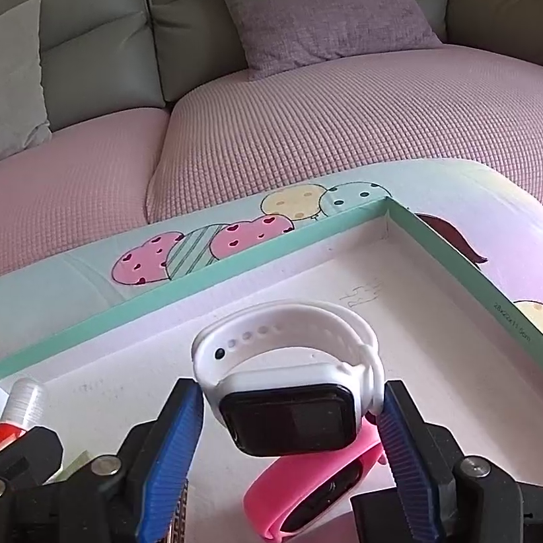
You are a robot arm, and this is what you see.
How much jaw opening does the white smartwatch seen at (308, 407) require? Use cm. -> That'd be about 5.3 centimetres.
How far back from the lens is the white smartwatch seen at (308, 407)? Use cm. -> Close to 10.2 centimetres.
